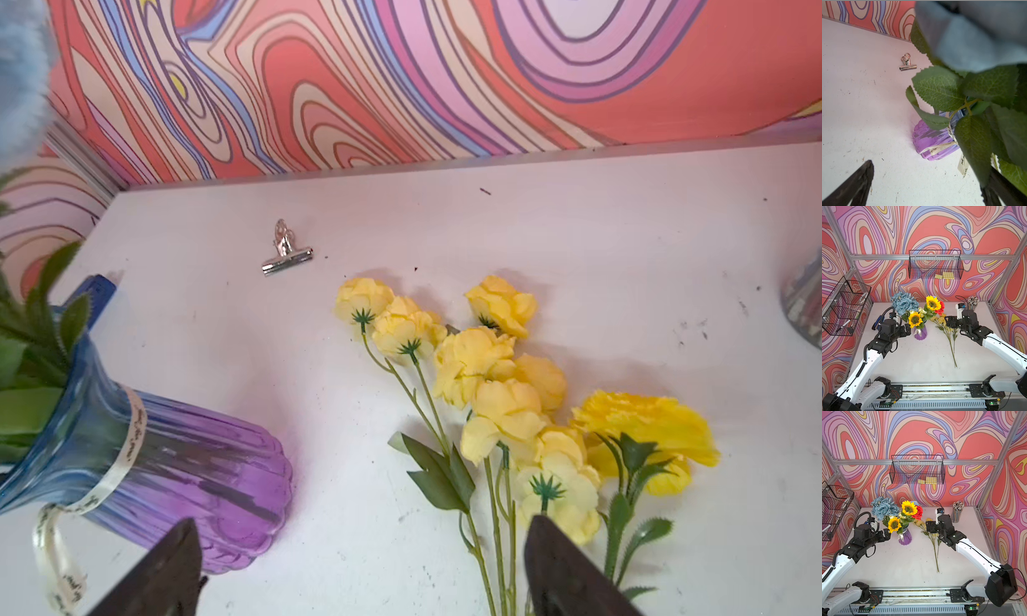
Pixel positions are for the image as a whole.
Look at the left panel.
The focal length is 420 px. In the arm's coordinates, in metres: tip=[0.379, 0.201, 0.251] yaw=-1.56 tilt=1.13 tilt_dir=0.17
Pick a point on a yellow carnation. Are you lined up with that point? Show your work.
Yellow carnation: at (644, 432)
Where the gripper would land if lowered straight down: (483, 605)
Error right in the picture ~ 0.113 m
Error up in the picture ~ 0.078 m
Picture right, in the arm's axes = (cos(yaw), sin(yaw)) = (cos(-1.56), sin(-1.56)) = (0.011, -1.000)
Picture up, in the arm's axes = (-sin(yaw), cos(yaw)) = (1.000, 0.011)
Move = error right * picture right + error up * picture up = 0.113 * (0.011, -1.000) + 0.078 * (1.000, 0.011) = (0.079, -0.112) m
New position = tip + move = (0.379, 0.201) + (0.079, -0.112) = (0.458, 0.089) m
Distance to move = sqrt(0.079**2 + (-0.112)**2) = 0.137 m
Lined up (within 0.02 m)? 0.137 >= 0.02, so no
